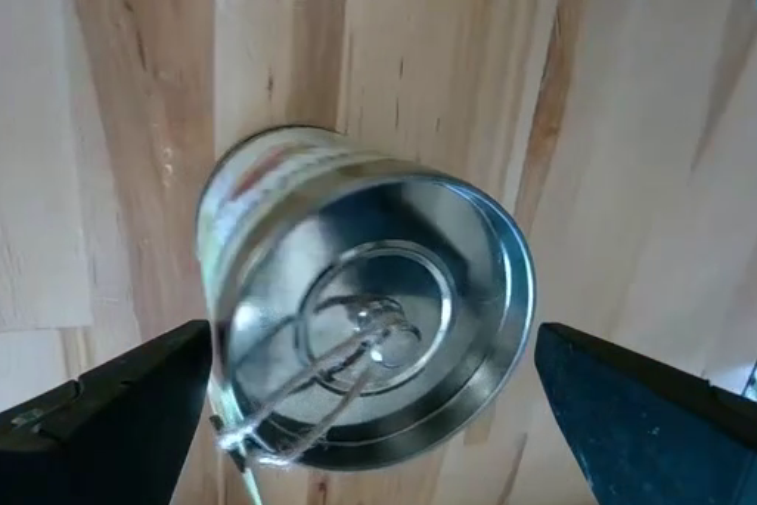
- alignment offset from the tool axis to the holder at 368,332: Left: 0.2 centimeters, then up: 0.3 centimeters
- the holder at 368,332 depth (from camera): 11.3 centimeters
